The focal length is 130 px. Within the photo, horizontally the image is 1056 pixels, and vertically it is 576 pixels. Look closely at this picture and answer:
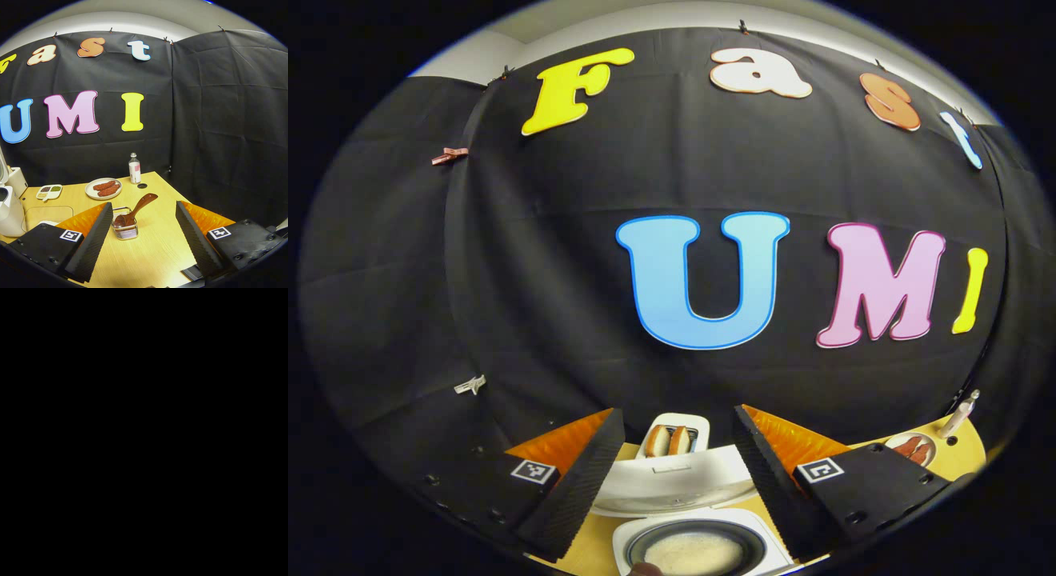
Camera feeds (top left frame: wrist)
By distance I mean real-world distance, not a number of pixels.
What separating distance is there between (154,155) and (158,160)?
0.06 meters

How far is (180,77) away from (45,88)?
3.362 feet

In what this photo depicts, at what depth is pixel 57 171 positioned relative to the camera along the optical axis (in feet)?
2.30

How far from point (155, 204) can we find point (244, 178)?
56.6cm

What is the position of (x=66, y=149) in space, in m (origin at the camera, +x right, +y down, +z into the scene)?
(-0.496, 0.033, 0.716)

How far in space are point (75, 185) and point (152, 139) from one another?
2.184ft

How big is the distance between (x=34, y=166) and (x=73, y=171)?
0.30 m

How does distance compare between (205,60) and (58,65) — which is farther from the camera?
(205,60)

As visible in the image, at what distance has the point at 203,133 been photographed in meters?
0.82

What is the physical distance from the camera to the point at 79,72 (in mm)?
653

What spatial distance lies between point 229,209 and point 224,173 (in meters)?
0.32

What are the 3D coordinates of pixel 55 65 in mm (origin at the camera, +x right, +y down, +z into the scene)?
(-595, -615, 545)

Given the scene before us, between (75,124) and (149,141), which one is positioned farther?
(149,141)

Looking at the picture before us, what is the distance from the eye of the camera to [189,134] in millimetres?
913

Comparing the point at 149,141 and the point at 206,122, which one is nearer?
the point at 206,122

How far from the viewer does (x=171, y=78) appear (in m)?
1.02

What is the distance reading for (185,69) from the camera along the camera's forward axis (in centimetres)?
85.6

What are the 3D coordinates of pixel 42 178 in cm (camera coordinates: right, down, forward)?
(-70.2, 26.2, 64.9)

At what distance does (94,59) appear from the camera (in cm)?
68.5

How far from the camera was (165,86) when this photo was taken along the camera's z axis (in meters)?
1.00

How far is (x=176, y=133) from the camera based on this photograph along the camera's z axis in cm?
103.1
